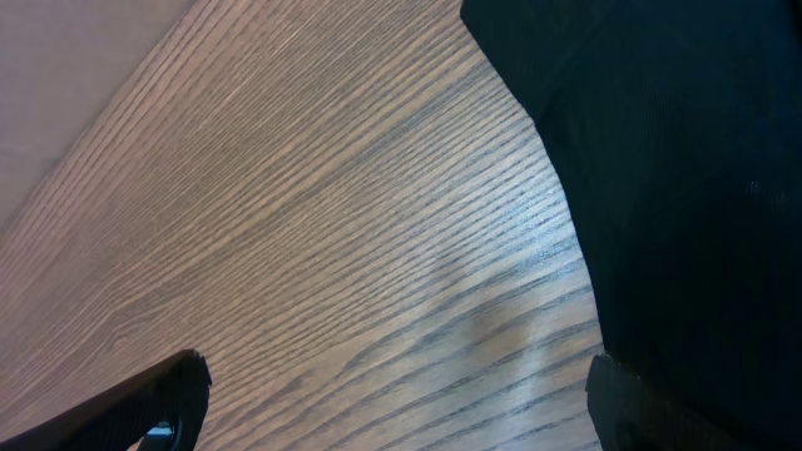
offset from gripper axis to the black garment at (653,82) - right by 4 inches; up by 2 inches
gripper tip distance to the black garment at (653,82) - 5 inches
